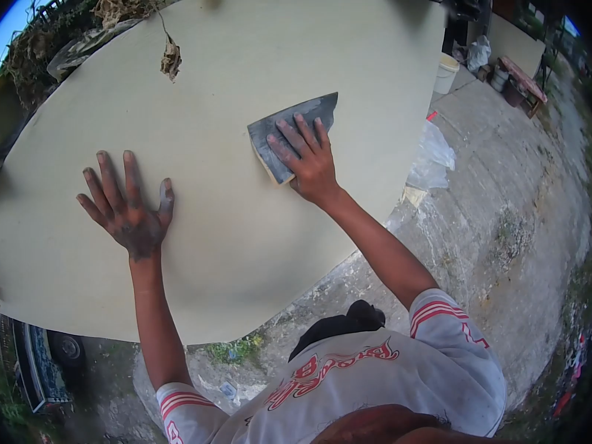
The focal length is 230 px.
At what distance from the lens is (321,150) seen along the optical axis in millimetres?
362

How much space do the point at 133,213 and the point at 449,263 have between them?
1614 millimetres

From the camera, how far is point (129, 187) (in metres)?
0.222

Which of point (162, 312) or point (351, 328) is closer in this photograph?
point (162, 312)

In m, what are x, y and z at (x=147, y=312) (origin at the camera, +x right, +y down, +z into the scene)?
(-0.237, 0.145, 0.288)

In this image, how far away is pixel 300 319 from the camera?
1.421m

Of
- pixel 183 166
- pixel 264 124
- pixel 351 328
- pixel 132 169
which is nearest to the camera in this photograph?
pixel 132 169

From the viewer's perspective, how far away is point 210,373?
150.9 cm

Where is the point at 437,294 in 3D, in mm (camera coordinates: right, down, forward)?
(234, 117, 307)

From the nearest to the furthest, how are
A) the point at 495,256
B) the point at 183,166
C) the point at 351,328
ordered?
the point at 183,166 < the point at 351,328 < the point at 495,256

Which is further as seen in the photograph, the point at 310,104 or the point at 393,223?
the point at 393,223

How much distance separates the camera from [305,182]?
37.0 cm

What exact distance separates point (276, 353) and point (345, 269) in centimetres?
77.8

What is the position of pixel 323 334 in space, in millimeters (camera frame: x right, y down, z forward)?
(74, 288, 532)

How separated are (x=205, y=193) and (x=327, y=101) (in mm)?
245

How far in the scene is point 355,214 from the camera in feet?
1.312

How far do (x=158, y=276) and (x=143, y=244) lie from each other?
67mm

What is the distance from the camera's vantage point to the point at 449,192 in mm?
1342

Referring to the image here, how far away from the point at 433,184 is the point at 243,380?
195.7 centimetres

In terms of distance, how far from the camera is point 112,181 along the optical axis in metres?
0.201

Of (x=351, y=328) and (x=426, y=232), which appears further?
(x=426, y=232)

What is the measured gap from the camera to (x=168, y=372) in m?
0.283

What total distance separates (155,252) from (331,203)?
305mm
